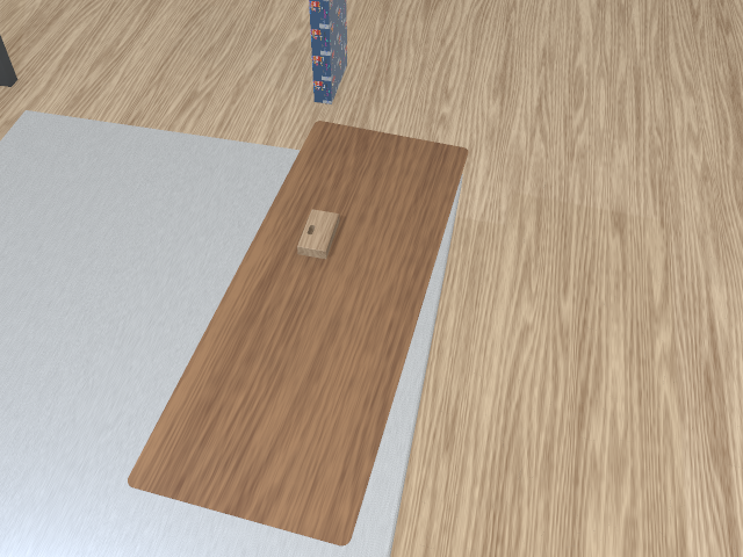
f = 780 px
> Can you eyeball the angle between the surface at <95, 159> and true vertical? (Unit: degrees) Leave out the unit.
90
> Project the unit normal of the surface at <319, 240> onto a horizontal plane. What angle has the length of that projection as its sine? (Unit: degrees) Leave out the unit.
0
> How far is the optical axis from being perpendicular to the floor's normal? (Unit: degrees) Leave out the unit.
49
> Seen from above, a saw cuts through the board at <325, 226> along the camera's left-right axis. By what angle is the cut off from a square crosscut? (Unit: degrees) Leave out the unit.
12
